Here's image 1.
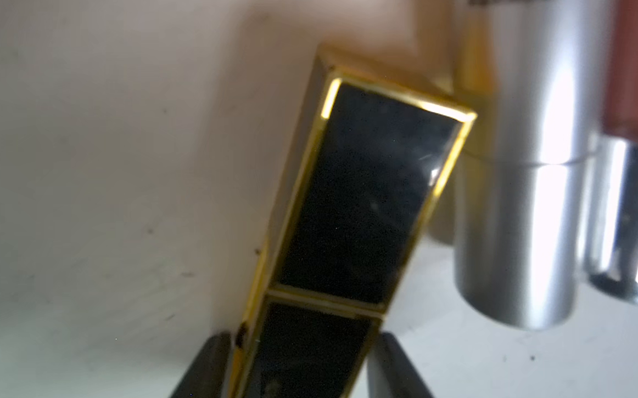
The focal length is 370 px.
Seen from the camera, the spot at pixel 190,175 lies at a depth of 7 cm.
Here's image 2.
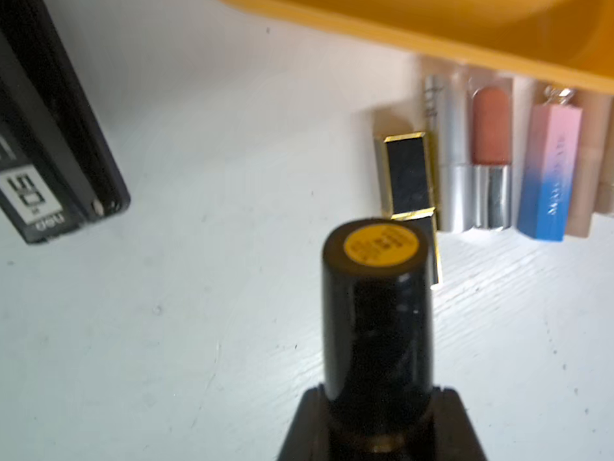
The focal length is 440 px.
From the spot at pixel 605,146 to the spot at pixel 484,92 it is 8 cm.
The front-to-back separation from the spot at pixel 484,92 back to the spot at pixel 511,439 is 6 cm.
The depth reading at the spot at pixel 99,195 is 21 cm.
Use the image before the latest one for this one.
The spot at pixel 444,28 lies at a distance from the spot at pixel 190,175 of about 6 cm.
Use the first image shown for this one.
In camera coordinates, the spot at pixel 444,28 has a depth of 6 cm.
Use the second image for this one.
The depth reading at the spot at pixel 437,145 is 21 cm.
